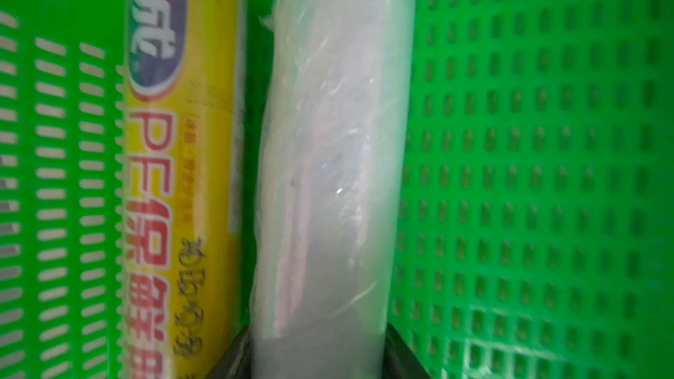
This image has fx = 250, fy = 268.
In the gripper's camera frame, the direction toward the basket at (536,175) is up.
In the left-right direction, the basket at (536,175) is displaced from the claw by 7.3 cm to the right.
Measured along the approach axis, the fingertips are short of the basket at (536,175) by 1.5 cm.
